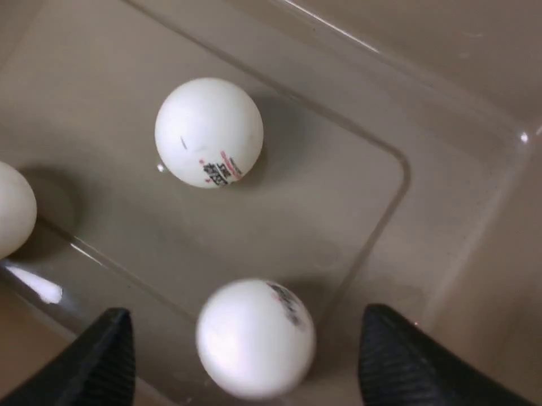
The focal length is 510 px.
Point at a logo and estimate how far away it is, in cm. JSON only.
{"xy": [217, 173], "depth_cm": 18.1}
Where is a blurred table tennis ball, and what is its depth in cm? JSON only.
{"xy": [255, 338], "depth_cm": 15.5}
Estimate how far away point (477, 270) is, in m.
0.180
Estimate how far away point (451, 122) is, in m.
0.196
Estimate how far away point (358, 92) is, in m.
0.201
